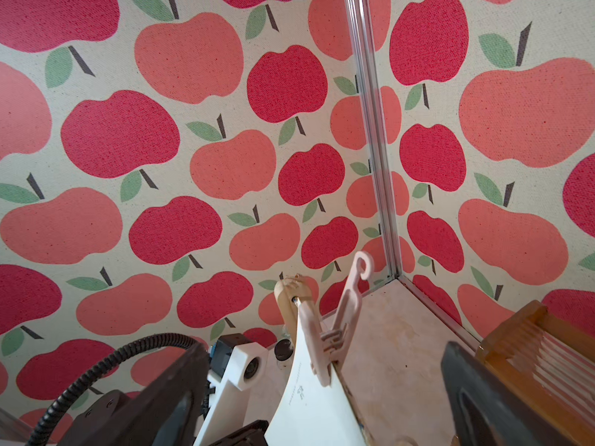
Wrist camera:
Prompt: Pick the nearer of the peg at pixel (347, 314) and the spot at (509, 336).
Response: The peg at pixel (347, 314).

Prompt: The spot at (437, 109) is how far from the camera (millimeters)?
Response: About 453 mm.

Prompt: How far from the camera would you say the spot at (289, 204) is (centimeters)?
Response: About 65.6 cm.

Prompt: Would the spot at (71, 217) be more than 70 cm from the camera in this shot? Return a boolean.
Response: False

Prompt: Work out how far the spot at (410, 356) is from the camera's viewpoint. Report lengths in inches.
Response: About 22.8 in.

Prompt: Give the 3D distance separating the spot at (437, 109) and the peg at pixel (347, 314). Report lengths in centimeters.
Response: About 46.6 cm.

